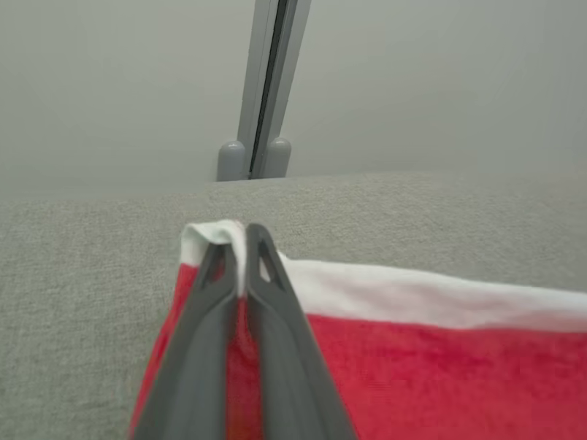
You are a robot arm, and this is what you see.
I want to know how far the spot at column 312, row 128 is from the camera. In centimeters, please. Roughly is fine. 55 cm
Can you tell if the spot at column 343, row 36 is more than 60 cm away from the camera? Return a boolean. false
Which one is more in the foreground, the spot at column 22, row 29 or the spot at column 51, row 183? the spot at column 22, row 29
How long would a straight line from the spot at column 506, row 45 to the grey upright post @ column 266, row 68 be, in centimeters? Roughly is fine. 39 cm
